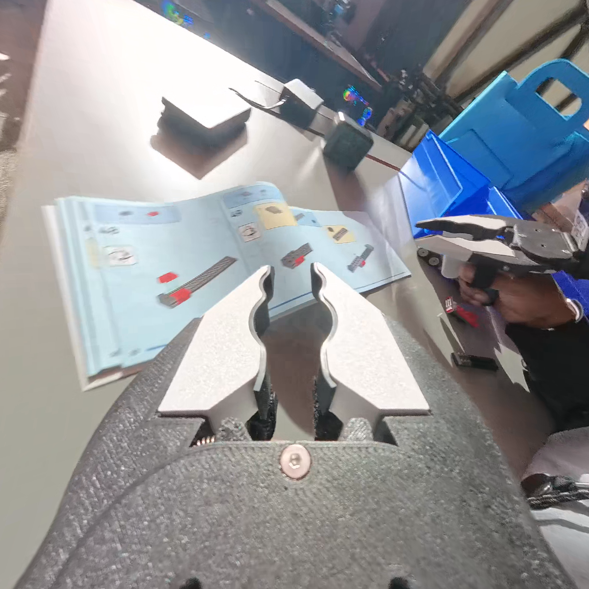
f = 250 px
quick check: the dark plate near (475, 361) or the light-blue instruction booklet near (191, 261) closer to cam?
The light-blue instruction booklet
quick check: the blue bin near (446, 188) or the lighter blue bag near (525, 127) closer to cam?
The blue bin
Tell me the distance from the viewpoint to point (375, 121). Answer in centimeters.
344.5 cm
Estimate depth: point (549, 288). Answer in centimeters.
29.7 cm
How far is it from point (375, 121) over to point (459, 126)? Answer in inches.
133.9 in
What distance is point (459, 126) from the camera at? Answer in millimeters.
722 mm
